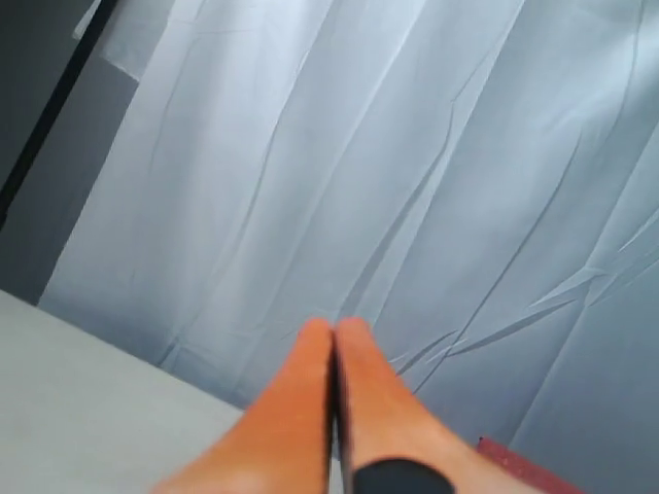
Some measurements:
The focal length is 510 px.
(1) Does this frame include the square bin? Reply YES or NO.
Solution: NO
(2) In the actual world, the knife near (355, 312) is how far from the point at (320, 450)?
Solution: I don't see a knife.
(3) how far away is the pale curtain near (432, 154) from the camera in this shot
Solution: The depth is 719 mm.
